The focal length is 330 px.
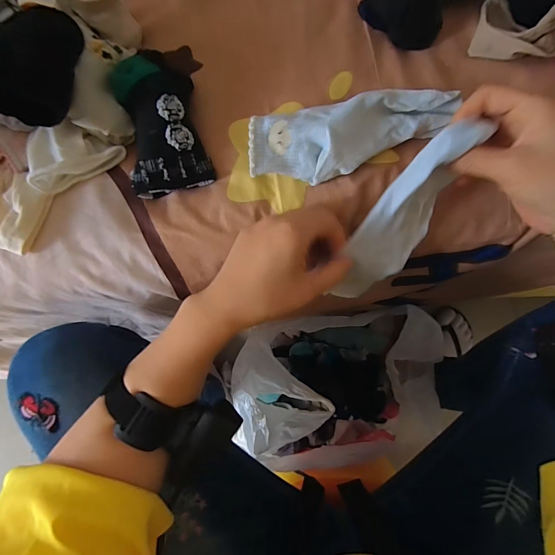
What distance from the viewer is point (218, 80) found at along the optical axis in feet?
1.119

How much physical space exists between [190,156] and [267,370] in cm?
35.9

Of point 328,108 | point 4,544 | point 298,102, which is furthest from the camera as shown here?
point 298,102

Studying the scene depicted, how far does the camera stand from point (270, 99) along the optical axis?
0.331 meters

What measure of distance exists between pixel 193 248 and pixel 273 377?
0.304 meters

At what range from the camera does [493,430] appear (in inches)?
13.45

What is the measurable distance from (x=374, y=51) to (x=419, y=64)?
0.048 metres

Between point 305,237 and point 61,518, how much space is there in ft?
0.824

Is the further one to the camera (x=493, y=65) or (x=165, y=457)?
(x=493, y=65)

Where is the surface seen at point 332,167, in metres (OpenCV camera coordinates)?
(0.048, -0.097, 0.291)

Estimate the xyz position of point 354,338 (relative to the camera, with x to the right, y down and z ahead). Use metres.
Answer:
(0.151, 0.120, 0.653)

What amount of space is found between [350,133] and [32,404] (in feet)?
1.175

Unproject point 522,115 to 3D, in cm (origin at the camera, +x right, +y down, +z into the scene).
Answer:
(17.5, -11.5, 23.6)

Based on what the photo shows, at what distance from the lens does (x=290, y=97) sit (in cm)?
32.8

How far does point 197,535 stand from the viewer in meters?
0.321

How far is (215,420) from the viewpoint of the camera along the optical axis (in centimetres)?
26.2

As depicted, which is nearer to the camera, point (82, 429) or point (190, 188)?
point (82, 429)

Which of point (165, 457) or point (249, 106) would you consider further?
point (249, 106)

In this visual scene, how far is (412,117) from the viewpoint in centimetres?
30.6

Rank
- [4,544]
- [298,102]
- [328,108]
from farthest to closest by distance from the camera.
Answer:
[298,102] > [328,108] > [4,544]

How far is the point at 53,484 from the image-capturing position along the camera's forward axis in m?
0.225

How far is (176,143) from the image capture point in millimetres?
299

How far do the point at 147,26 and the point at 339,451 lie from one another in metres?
0.601
